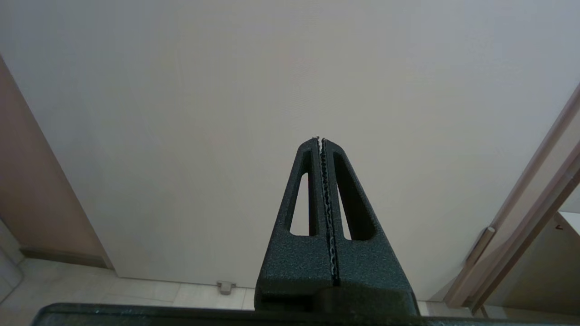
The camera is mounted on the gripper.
**Question:** How much is the distance from the spot at pixel 98,167 to the door stop seen at 225,286?
**Answer:** 450 millimeters.

**Question:** Depth estimate for the spot at pixel 39,163, please.
**Answer:** 698 millimeters.

**Question:** From the camera, how far is the door stop seen at 225,286?
**Answer:** 815 millimeters.

**Question:** How much is the distance from the spot at pixel 150,282 to the spot at pixel 291,31?
**Answer:** 810 millimeters.

**Question:** Estimate the distance from the camera to the spot at pixel 540,21.
**Answer:** 380 millimeters.

**Question:** What is the distance between the camera and the spot at pixel 291,31?
**Answer:** 425 millimeters.

**Question:** Find the depth of the spot at pixel 223,106.
**Answer:** 507 millimeters.

